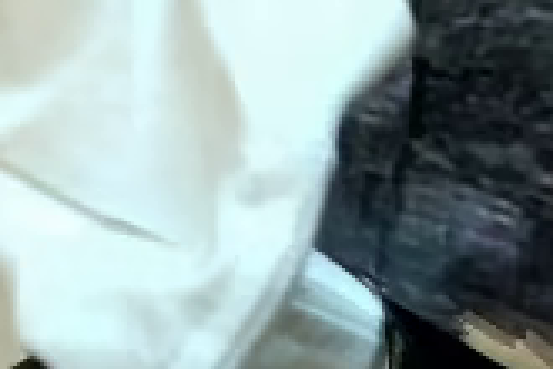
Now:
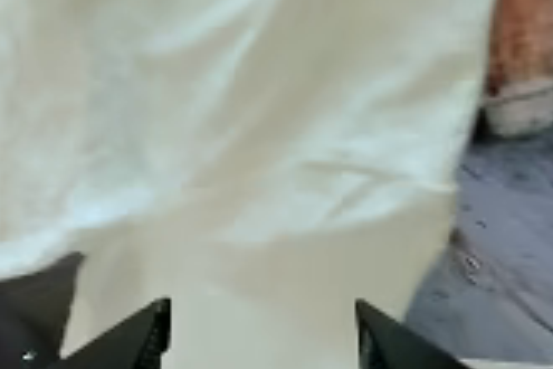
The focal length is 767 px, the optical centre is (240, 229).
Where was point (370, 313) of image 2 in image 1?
on the gripper
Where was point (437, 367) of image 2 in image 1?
on the gripper
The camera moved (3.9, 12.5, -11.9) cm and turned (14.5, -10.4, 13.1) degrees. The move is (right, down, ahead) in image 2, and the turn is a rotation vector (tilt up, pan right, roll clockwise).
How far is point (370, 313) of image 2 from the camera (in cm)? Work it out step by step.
Same point in image 1: it moves with the camera, so can't triangulate
Depth: about 15.7 cm
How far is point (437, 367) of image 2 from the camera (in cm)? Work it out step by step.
Same point in image 1: it moves with the camera, so can't triangulate
Depth: about 13.0 cm
